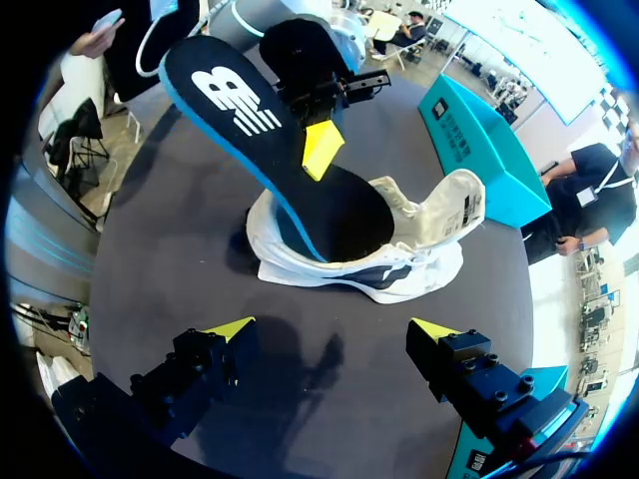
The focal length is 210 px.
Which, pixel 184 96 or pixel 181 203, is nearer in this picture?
pixel 184 96

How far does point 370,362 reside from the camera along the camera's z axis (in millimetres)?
239

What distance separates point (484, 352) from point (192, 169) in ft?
1.260

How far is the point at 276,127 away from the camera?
0.107 meters

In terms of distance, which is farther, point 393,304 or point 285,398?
point 393,304

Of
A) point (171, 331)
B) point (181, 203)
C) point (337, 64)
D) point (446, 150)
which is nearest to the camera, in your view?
point (337, 64)

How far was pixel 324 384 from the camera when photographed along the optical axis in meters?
0.216

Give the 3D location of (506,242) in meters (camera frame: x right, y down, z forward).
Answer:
(0.439, -0.006, 0.400)

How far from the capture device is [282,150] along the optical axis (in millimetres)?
113

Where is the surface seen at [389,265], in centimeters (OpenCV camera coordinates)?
(5.5, 2.0, 20.0)

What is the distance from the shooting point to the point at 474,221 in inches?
5.51

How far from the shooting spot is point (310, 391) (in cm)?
20.9

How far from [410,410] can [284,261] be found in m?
0.282

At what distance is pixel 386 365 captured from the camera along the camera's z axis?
242 mm

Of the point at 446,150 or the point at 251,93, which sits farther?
the point at 446,150

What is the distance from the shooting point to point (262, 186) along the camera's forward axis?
0.282 m

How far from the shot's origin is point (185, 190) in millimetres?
248

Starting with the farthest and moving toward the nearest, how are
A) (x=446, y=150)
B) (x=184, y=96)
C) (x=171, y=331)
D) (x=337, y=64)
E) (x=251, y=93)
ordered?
(x=446, y=150)
(x=171, y=331)
(x=337, y=64)
(x=251, y=93)
(x=184, y=96)

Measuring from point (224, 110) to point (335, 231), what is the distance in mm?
127

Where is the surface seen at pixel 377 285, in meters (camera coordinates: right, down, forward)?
(0.050, 0.046, 0.232)

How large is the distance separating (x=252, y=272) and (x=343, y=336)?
137 millimetres

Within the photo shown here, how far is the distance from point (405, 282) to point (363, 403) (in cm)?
17.1

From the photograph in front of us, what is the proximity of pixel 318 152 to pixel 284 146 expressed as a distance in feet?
0.090
